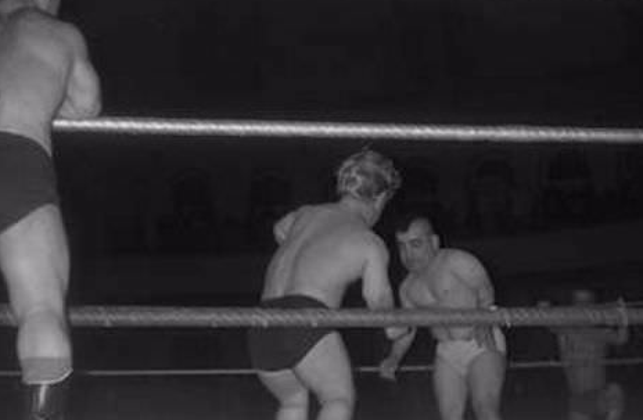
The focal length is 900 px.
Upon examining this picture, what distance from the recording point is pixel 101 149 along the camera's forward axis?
12.9 m

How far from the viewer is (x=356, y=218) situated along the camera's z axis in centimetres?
301

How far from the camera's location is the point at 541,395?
1050 cm

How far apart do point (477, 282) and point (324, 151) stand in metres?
9.35

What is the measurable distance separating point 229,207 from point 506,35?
16.0ft

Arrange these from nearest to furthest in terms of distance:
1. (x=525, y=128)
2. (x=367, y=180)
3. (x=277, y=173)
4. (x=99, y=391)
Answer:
(x=525, y=128)
(x=367, y=180)
(x=99, y=391)
(x=277, y=173)

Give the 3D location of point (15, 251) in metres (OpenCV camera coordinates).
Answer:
(-0.50, 0.07, 1.46)

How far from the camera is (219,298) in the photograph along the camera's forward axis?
1176 centimetres

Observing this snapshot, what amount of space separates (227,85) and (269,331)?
11048 millimetres

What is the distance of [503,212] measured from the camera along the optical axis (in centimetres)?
1221

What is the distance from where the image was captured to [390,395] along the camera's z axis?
36.3 feet

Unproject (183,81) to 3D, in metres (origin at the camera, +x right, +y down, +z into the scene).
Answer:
(-2.05, -1.92, 13.38)

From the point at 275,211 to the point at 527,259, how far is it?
12.0 feet

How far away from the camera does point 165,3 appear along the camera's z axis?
13.6 meters

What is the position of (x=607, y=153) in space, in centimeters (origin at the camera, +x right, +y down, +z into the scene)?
(403, -80, 1266)

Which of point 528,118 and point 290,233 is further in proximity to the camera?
point 528,118

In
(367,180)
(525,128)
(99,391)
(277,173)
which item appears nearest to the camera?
(525,128)

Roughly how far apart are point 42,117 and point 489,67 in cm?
1232

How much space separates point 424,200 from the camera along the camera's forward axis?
41.8ft

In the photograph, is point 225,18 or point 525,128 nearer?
point 525,128

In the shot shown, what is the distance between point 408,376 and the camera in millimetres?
10677

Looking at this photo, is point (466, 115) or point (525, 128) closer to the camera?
point (525, 128)

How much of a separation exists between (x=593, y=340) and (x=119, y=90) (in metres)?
8.98
